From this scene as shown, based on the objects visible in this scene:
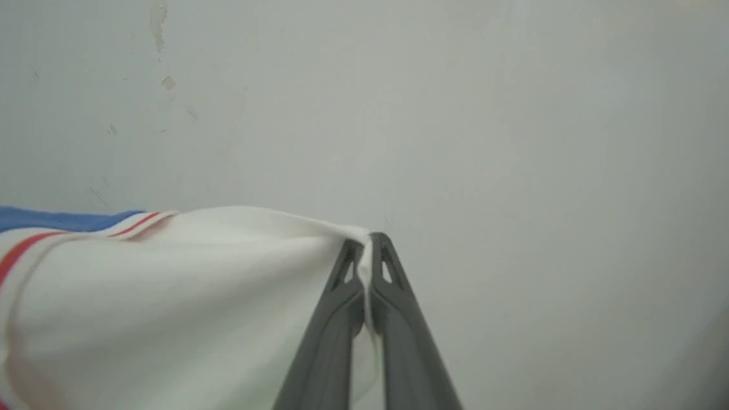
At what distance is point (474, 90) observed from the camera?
1.258ft

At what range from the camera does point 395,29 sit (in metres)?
0.383

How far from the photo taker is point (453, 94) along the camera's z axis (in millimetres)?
386

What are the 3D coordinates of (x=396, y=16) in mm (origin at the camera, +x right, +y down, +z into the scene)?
(38, -222, 381)

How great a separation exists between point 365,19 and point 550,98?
24.0 cm

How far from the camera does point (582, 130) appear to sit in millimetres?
377

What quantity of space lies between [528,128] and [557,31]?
0.112 metres

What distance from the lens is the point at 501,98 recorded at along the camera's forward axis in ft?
1.253

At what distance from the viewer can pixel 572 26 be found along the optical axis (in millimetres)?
364

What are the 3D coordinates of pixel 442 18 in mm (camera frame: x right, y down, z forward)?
(92, -220, 379)

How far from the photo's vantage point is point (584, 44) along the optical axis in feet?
1.199

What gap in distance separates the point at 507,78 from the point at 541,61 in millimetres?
43

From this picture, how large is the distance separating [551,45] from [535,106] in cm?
7.1

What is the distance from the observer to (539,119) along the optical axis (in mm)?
380

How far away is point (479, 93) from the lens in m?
0.383

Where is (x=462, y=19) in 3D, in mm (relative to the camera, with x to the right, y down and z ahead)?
(115, -218, 377)
